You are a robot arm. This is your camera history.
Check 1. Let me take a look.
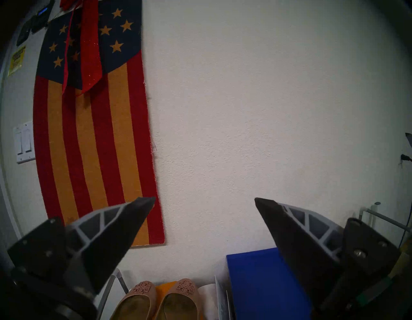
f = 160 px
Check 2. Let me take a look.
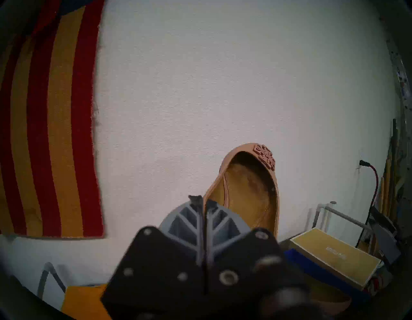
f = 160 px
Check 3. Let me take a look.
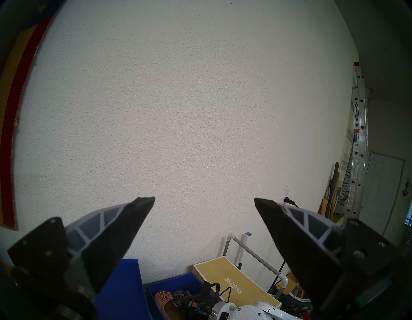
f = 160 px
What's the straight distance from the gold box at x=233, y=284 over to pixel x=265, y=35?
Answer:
Roughly 927 mm.
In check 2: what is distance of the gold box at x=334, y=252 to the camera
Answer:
Roughly 398 mm.
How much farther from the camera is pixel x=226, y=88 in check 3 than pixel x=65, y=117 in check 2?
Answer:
266 mm.
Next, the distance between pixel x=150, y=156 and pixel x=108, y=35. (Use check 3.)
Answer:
Roughly 318 mm.
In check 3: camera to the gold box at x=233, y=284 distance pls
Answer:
Roughly 460 mm.
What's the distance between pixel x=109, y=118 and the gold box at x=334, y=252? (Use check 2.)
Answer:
Roughly 702 mm.
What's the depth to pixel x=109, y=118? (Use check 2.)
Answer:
Roughly 289 mm.
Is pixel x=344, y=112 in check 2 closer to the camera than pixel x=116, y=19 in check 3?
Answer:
No.
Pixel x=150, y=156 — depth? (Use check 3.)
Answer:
Roughly 424 mm.
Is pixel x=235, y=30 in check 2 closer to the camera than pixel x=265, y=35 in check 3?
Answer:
Yes.
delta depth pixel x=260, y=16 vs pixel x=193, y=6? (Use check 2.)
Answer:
Roughly 60 mm.
